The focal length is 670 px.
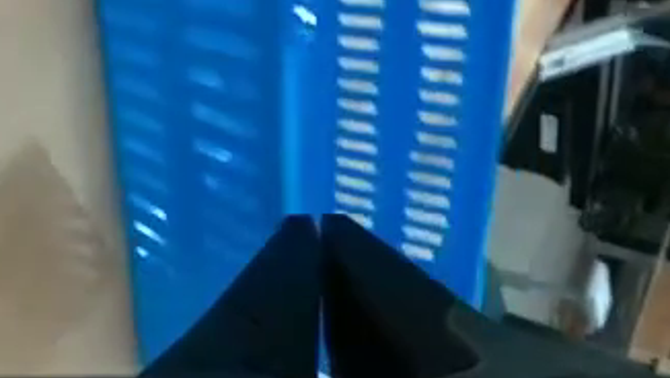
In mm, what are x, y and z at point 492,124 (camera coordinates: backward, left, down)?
(-179, -40, -17)

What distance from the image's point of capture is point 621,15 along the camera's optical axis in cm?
50.5

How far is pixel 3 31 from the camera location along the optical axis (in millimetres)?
114

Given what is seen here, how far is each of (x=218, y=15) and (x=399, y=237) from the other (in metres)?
0.096

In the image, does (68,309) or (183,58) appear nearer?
(183,58)

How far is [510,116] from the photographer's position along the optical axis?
447 millimetres

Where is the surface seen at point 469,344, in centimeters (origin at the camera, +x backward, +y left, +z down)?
(-6.8, -1.3, 1.5)

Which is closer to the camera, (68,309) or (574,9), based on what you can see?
(68,309)

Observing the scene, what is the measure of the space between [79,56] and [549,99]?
1.843 feet

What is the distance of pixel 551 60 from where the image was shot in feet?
1.607

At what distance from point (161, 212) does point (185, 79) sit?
3.5 centimetres

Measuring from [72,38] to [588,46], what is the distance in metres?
0.441

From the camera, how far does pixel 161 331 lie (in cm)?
16.6

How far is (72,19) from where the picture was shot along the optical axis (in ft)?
0.416

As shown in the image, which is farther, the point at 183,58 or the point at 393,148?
the point at 393,148

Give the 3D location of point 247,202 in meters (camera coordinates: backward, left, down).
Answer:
(-0.129, 0.017, 0.002)

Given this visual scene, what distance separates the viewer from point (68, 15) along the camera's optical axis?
12.5 cm

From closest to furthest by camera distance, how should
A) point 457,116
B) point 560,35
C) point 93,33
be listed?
point 93,33 → point 457,116 → point 560,35

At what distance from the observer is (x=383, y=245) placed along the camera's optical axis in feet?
0.308

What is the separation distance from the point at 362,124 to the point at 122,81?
7.0 cm

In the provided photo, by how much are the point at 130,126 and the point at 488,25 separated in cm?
9.0

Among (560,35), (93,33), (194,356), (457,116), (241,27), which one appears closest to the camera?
(194,356)

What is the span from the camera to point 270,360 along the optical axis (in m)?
0.063
